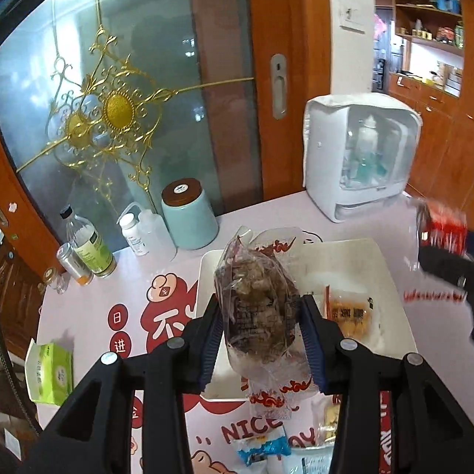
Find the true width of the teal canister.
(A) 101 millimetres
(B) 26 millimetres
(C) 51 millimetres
(A) 101 millimetres
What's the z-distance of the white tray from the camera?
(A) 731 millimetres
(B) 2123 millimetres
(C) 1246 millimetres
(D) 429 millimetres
(D) 429 millimetres
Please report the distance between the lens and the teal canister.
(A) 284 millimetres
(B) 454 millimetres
(B) 454 millimetres
